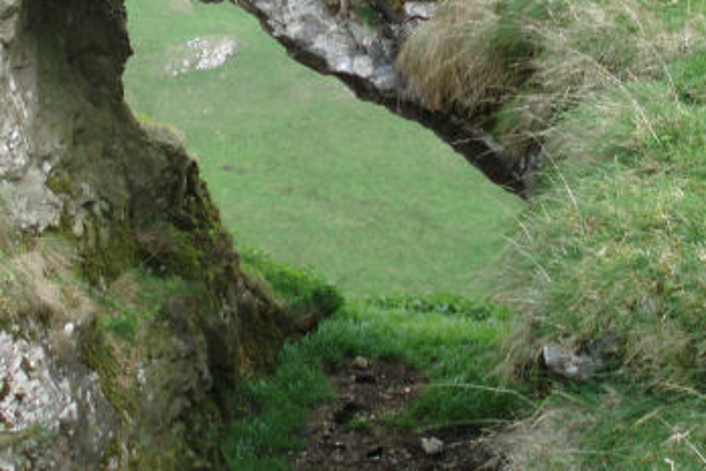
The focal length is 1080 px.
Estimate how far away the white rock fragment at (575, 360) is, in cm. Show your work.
Edge pixels: (539, 354), (600, 372)
Real size ~ 25.6 cm
Apparent size = sqrt((600 - 539)**2 + (372 - 354)**2) = 64 px
Depth = focal length * real size / apparent size = 1080 * 25.6 / 64 = 432.0 cm
